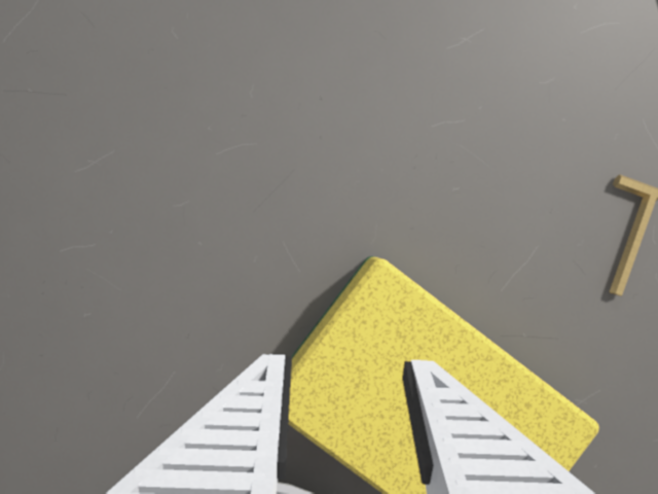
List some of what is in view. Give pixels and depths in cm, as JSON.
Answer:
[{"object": "sponge", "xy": [368, 389], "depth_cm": 23.4}, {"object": "hex key", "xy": [636, 228], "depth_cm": 26.5}]

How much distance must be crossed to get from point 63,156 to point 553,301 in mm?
220

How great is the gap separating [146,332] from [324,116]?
11.9 centimetres

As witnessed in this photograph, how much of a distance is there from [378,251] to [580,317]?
0.094 m

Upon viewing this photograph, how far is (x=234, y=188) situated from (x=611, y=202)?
0.165 m

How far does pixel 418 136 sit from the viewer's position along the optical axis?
26.1cm

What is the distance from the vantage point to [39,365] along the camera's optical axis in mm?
251

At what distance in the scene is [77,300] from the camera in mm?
252

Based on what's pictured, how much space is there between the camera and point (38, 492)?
0.830 ft

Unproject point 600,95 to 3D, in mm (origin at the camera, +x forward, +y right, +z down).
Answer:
(266, 119, -66)

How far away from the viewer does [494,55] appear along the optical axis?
262mm

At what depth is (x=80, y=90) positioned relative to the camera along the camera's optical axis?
0.818 feet

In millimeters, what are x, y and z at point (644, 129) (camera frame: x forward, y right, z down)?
(268, 138, -52)

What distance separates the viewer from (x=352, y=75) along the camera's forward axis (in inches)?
10.15

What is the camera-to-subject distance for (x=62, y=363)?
0.827 ft

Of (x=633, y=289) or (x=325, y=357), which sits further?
(x=633, y=289)

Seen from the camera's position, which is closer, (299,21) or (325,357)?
(325,357)

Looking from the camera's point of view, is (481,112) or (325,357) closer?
(325,357)
